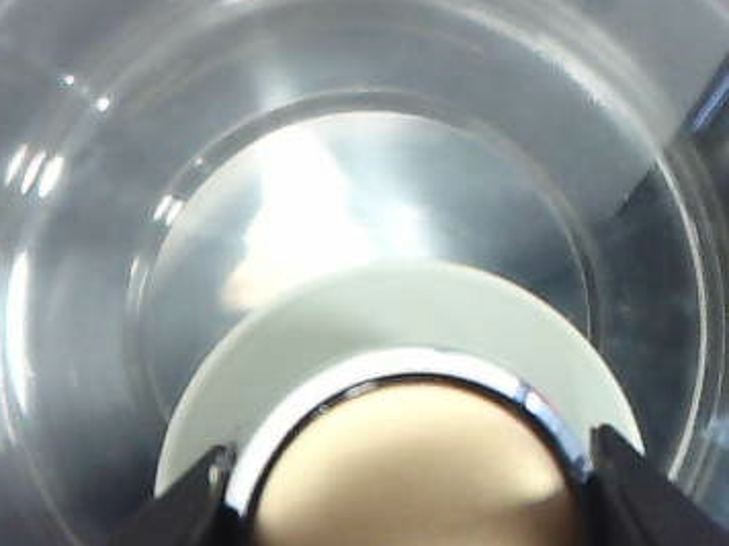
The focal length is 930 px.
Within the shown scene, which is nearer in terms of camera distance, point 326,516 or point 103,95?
point 326,516

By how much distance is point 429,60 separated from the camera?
257 mm

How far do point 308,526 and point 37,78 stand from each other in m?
0.134

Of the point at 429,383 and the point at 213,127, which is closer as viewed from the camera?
the point at 429,383

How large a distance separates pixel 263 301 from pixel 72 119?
76 millimetres

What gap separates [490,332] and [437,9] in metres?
0.123

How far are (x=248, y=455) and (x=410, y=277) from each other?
0.043m

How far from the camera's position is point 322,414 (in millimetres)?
111

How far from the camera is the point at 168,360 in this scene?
0.274m

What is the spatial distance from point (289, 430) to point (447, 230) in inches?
6.78

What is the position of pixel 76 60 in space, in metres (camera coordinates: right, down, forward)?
(-0.063, -0.047, 0.208)

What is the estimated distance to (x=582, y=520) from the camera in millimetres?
106

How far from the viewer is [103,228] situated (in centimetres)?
25.7

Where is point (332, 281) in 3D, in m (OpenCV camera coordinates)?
(-0.005, 0.001, 0.143)

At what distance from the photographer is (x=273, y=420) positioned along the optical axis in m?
0.112

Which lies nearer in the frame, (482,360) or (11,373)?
(482,360)

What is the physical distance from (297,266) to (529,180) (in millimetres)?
74

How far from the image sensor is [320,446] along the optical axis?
0.110 metres

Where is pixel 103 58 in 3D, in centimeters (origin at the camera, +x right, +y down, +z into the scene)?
(-5.9, -4.9, 21.5)

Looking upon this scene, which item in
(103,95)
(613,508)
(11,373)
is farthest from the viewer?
(11,373)

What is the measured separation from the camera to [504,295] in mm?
158

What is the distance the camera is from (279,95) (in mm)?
263

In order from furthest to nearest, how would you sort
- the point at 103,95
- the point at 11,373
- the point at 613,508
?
the point at 11,373 > the point at 103,95 > the point at 613,508
